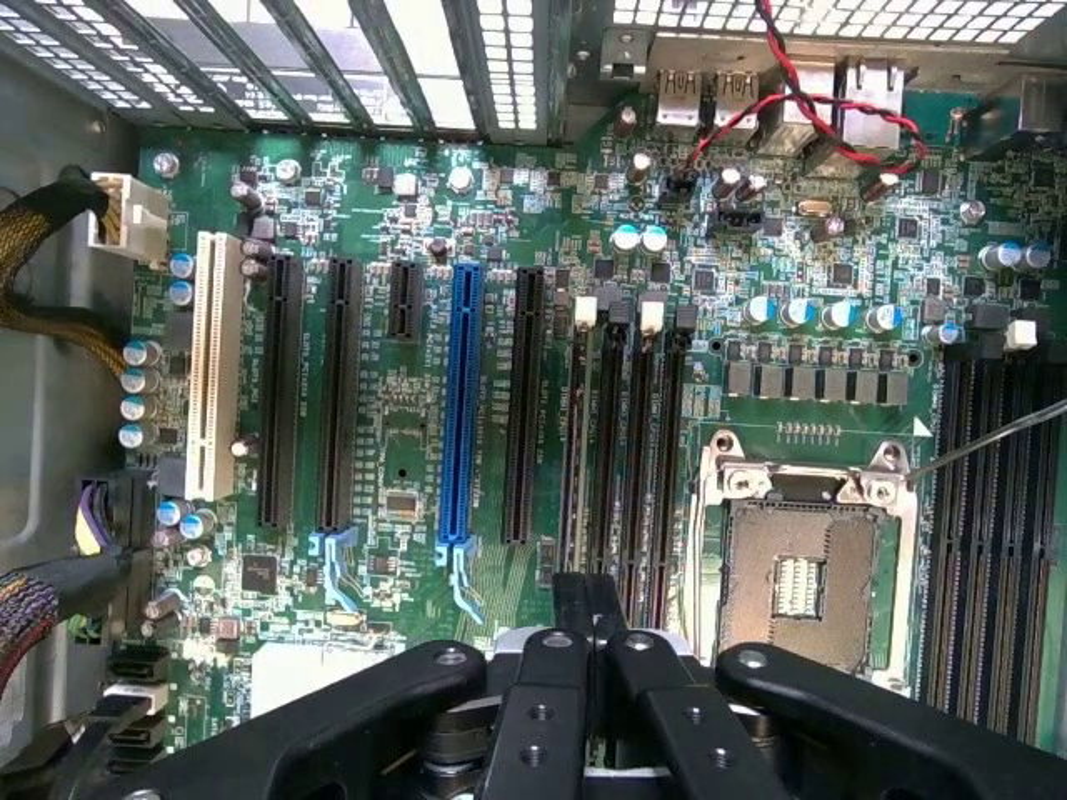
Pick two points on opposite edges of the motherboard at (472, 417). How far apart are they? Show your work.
Real span: about 27.5 cm
Edge pixels: (122, 438), (959, 390)
Span in the image = sqrt((959 - 122)^2 + (438 - 390)^2) = 838 px
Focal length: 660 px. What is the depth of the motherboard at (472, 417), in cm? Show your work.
Depth = focal length * real span / span in the image = 660 * 27.5 / 838 = 21.7 cm
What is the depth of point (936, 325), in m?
0.215
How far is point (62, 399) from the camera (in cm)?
20.2
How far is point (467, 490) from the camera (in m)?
0.217
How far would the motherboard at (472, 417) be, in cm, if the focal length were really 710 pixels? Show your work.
Depth = focal length * real span / span in the image = 710 * 27.5 / 838 = 23.3 cm
